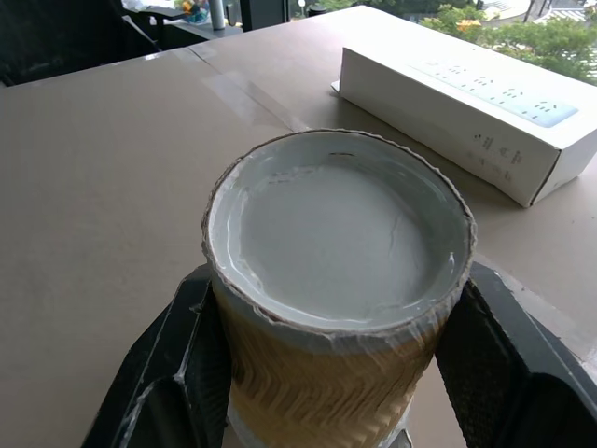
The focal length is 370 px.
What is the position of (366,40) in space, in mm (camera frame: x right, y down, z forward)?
(118, -304, 600)

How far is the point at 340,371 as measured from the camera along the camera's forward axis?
2.51 inches

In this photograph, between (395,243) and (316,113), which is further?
(316,113)

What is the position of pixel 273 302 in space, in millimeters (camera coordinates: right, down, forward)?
(-4, 14, 65)

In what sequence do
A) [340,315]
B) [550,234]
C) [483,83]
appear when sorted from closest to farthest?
[340,315] → [550,234] → [483,83]

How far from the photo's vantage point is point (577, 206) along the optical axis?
1.020 ft

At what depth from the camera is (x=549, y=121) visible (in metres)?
0.293

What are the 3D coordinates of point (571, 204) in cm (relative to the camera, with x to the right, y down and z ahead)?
(23.8, -1.8, 31.3)

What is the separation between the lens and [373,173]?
8.5cm

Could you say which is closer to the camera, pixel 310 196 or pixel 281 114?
pixel 310 196

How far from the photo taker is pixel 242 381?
0.078 m

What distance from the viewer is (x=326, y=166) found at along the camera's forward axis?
3.38 inches

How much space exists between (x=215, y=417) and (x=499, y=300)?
0.058 meters

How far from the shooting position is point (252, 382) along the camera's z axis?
0.075 metres

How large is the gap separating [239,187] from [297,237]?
0.055ft

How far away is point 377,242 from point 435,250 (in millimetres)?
11

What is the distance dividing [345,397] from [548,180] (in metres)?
0.305

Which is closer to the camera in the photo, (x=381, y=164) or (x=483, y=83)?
(x=381, y=164)

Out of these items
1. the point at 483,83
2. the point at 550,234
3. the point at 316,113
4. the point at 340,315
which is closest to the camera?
the point at 340,315

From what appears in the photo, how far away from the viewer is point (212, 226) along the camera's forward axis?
0.233ft

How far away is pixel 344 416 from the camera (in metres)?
0.074

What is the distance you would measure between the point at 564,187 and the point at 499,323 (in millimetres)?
342

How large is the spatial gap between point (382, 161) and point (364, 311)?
3.6cm
